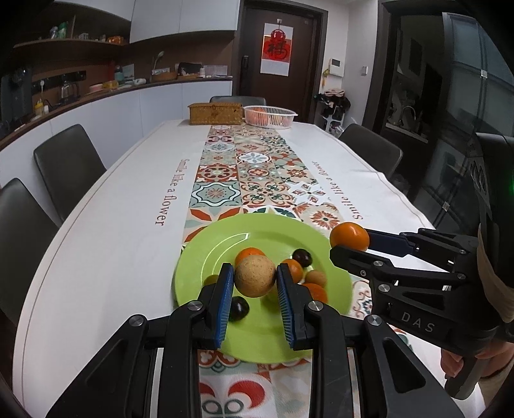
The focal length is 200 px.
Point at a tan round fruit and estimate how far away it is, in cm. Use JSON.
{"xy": [254, 276], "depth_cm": 11.1}
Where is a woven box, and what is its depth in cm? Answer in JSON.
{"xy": [215, 113], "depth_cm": 81.0}
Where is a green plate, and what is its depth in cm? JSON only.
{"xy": [205, 251], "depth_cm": 25.0}
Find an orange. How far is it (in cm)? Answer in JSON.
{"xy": [349, 236], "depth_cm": 14.9}
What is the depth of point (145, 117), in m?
1.502
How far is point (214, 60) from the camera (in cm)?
147.7
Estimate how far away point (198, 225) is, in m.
0.309
